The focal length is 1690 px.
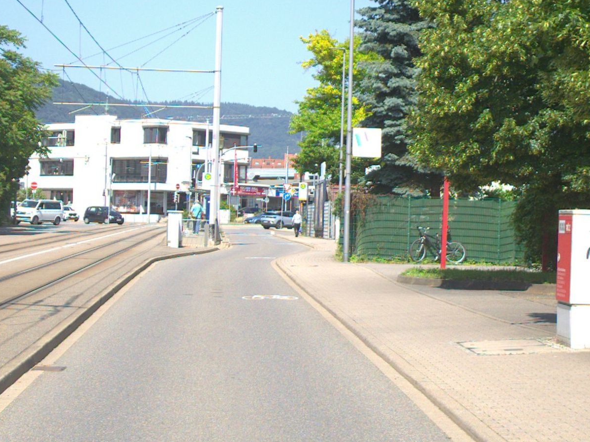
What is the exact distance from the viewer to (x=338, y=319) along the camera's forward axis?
2352cm

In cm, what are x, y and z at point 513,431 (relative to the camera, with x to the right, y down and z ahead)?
(150, 143, 1157)

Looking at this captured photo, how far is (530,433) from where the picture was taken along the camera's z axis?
453 inches

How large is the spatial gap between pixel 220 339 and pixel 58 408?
674 centimetres

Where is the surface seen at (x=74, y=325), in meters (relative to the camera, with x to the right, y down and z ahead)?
(-2.67, 1.25, 20.36)

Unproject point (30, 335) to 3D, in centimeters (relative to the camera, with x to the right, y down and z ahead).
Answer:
(-288, 124, 1830)

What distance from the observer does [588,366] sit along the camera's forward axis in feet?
53.0

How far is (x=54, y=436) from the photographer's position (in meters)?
11.3

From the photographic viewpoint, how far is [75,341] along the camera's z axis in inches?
762

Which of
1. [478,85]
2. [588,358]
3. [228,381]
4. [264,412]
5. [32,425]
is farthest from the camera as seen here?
[478,85]

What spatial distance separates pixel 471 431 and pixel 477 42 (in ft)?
62.6

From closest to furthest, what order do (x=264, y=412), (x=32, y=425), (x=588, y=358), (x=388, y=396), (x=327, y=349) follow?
(x=32, y=425)
(x=264, y=412)
(x=388, y=396)
(x=588, y=358)
(x=327, y=349)

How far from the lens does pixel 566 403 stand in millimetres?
13308

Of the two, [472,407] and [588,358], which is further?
[588,358]

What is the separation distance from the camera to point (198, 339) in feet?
64.6

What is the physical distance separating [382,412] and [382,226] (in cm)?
3434

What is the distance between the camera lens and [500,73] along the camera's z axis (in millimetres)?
29312

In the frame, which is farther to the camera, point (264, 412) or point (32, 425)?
point (264, 412)

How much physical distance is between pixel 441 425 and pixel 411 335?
7958 millimetres

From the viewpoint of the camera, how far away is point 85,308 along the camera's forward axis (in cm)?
2329

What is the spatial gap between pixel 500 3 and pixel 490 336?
12075mm

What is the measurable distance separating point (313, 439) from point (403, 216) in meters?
36.1

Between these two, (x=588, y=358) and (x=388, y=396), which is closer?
(x=388, y=396)
